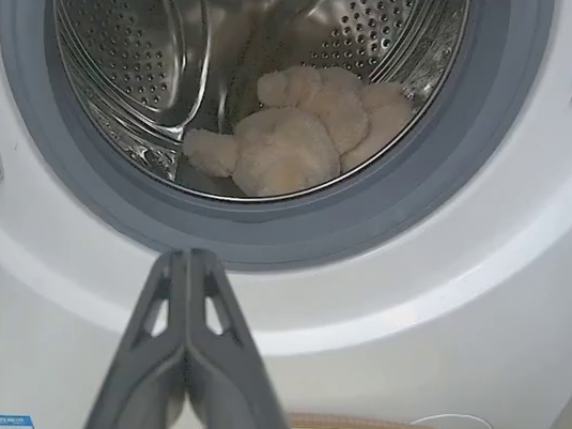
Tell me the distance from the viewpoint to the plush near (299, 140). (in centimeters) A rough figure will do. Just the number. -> 62
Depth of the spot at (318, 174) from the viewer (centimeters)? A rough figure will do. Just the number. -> 61
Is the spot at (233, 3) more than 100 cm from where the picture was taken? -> nope
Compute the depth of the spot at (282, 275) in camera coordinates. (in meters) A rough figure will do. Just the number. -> 0.44
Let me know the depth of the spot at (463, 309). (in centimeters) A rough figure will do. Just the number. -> 45
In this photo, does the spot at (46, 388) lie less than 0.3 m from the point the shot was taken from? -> nope
